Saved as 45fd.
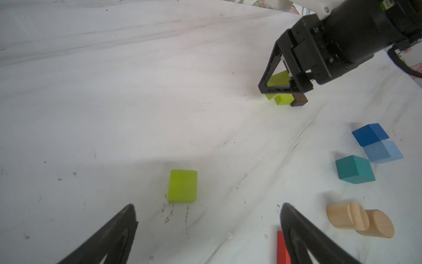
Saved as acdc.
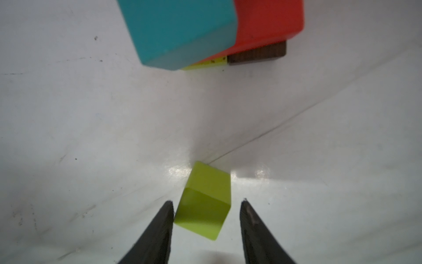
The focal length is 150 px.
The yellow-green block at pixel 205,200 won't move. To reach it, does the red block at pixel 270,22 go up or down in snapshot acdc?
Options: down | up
down
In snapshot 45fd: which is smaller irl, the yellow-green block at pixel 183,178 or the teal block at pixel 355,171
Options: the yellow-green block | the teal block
the yellow-green block
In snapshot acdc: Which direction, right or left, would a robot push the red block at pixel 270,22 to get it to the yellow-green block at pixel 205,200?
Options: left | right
left
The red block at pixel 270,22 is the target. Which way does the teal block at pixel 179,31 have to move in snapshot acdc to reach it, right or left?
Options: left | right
right
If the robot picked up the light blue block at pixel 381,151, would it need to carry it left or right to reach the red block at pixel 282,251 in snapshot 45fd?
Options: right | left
left
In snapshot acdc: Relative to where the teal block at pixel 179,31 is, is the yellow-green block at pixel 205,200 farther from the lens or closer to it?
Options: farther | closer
farther
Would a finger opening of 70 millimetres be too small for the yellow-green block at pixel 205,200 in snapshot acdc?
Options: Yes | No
No
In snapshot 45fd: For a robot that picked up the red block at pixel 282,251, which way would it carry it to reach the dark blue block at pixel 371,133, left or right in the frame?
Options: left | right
right
